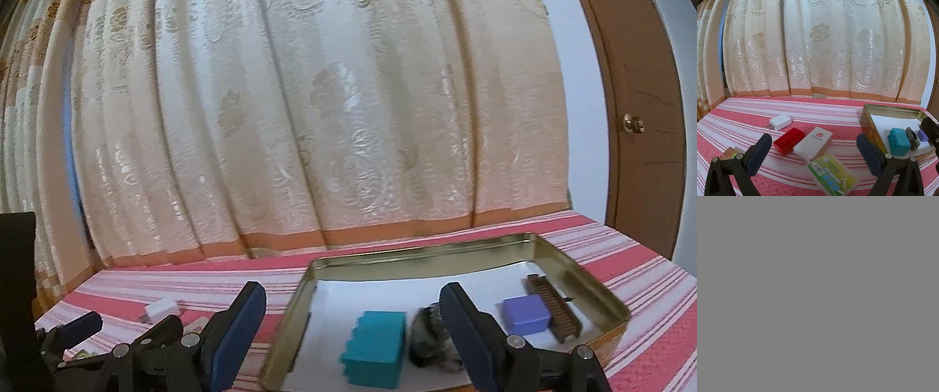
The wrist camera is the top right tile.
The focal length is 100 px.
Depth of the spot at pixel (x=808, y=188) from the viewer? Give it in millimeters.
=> 109 millimeters
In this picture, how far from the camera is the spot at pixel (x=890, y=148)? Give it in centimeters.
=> 16.5 centimeters
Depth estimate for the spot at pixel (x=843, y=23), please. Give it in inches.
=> 11.1 inches
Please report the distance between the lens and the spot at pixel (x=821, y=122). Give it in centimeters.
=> 27.3 centimeters
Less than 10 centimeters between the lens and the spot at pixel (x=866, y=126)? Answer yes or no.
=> No
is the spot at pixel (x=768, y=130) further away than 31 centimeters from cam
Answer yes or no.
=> No
